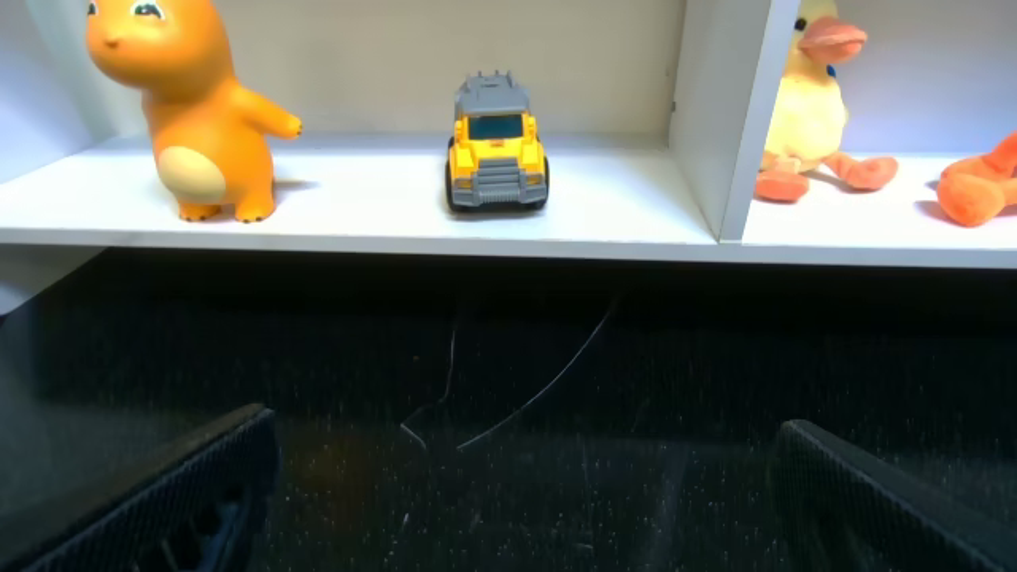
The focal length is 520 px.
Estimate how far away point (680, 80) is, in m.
0.399
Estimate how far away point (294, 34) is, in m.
0.435
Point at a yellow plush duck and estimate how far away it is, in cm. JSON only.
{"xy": [811, 112], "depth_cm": 32.4}
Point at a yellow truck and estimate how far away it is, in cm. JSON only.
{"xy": [496, 167], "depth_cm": 29.6}
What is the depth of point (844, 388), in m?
0.312
